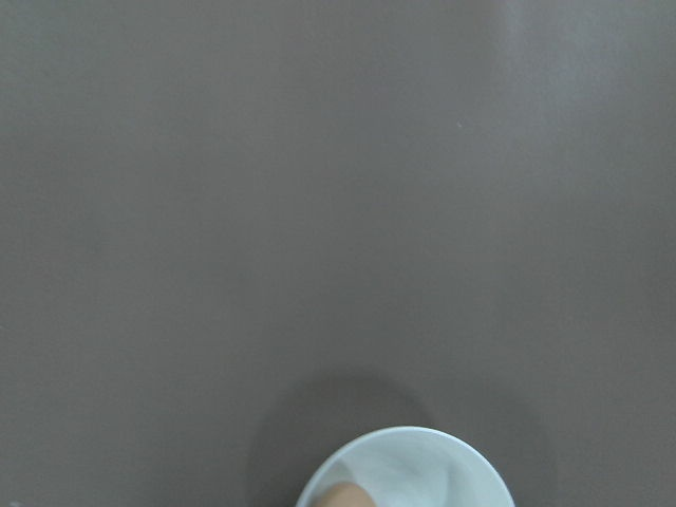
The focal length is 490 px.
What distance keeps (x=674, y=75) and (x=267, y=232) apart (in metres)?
0.313

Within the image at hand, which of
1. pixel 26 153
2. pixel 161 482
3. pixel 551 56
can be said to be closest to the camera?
pixel 161 482

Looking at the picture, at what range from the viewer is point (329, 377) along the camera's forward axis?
0.303 metres

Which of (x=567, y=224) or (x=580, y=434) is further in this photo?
(x=567, y=224)

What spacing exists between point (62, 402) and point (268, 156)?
194mm

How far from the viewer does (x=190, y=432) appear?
0.957 ft

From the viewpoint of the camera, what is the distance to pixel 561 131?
0.340 metres

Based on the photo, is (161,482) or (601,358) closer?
(161,482)

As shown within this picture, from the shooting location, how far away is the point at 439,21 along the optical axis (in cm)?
34.5

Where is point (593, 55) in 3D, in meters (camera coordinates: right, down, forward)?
(0.182, -0.144, 0.351)

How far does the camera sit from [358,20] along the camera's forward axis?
0.341 metres

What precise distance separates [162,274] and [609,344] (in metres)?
0.290

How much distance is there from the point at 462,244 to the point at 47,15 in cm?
31.4

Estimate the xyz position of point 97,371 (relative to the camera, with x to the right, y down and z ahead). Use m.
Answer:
(-0.144, 0.069, 0.293)

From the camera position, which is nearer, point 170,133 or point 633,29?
point 170,133

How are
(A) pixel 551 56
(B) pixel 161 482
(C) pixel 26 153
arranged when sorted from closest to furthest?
(B) pixel 161 482
(C) pixel 26 153
(A) pixel 551 56

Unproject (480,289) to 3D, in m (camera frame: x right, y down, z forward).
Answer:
(0.092, 0.022, 0.319)

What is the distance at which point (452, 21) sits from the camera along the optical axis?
0.346 meters

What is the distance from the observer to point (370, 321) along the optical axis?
310 mm

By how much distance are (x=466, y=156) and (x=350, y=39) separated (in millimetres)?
113

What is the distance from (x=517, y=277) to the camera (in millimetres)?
322

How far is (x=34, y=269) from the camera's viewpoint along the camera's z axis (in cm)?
29.9

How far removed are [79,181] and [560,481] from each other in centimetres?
35.4
